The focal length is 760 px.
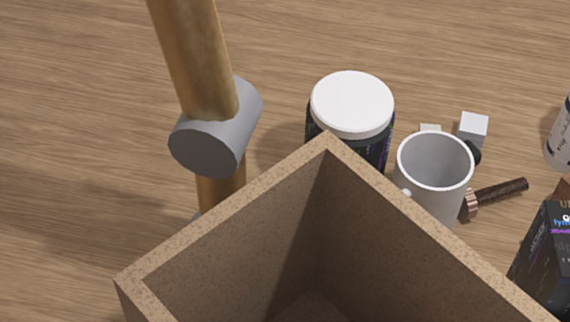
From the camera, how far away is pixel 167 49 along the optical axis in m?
0.540

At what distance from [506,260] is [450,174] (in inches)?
4.12

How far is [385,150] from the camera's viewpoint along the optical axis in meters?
0.750

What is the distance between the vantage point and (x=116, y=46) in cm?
96.0

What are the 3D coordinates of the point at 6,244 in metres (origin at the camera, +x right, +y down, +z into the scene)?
(-0.286, 0.086, 0.776)

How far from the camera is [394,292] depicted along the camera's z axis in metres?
0.620

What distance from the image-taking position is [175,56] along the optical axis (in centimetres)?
54.0

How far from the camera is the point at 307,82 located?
3.037 feet

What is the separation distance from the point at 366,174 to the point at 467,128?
31.9cm

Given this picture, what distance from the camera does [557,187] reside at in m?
0.790

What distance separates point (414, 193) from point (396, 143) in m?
0.157

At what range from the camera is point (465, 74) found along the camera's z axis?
3.082 feet

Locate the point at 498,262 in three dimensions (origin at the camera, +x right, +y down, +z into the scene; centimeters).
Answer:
(21.8, 10.4, 77.3)

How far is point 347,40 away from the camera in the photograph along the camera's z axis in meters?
0.974

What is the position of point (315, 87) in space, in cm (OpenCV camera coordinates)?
(3.0, -7.2, 73.7)
